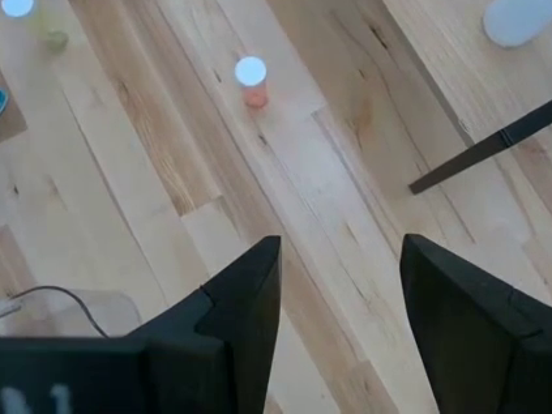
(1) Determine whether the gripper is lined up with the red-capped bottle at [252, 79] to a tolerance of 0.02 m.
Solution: Nope
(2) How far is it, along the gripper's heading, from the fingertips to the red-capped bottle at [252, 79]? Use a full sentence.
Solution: Moving straight along its axis, the tool tip reaches the level of the red-capped bottle at [252, 79] after 0.264 m.
